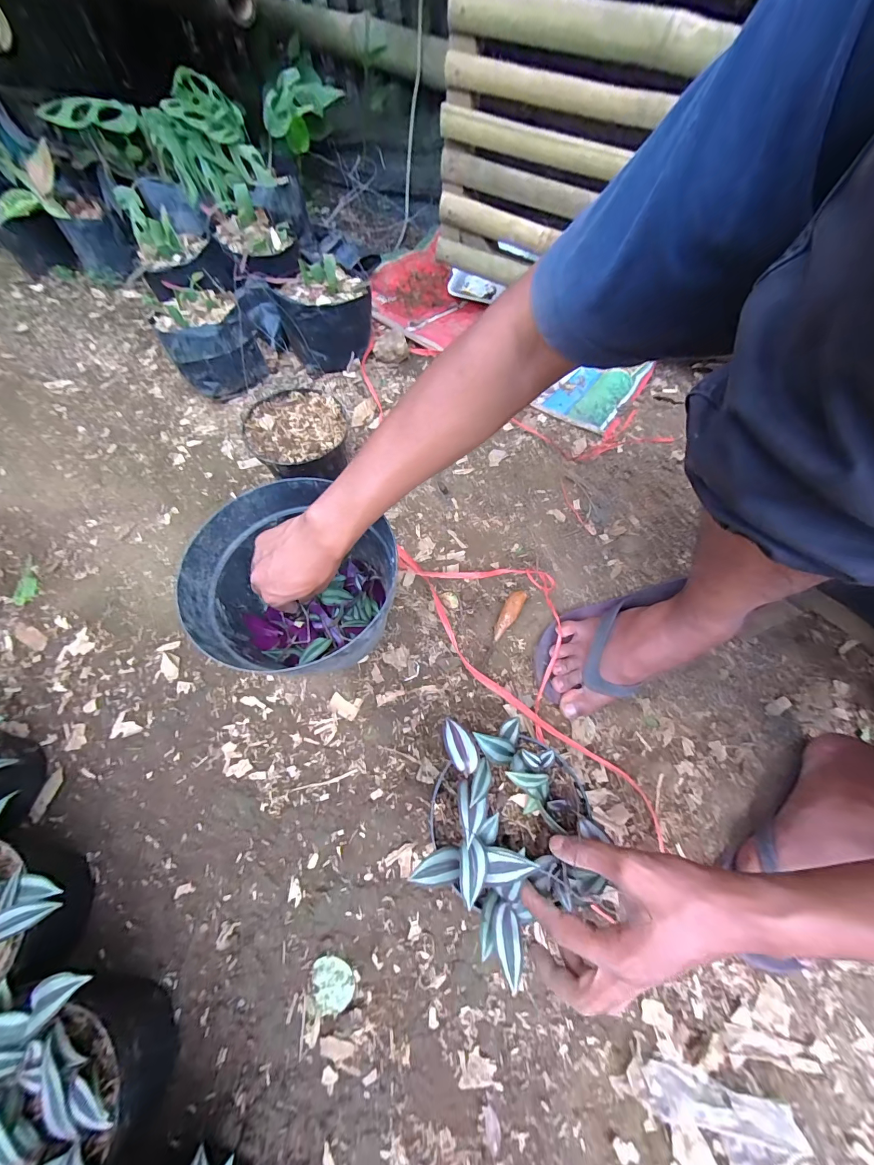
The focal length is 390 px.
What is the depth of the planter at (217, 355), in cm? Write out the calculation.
Opposite edges: (165, 305), (213, 400)
Physical span ≈ 19.6 cm
Span in the image = √((213 − 165)² + (400 − 305)²) = 106 px
Depth = focal length × physical span ÷ span in the image = 390 × 19.6 ÷ 106 = 72.1 cm
